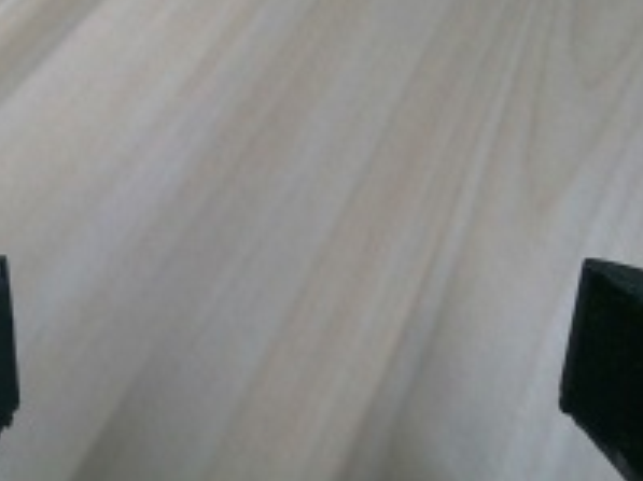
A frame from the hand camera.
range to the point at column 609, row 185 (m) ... 0.164
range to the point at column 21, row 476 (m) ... 0.114
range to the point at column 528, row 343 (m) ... 0.141
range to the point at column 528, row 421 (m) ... 0.134
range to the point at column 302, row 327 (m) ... 0.136
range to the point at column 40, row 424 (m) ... 0.118
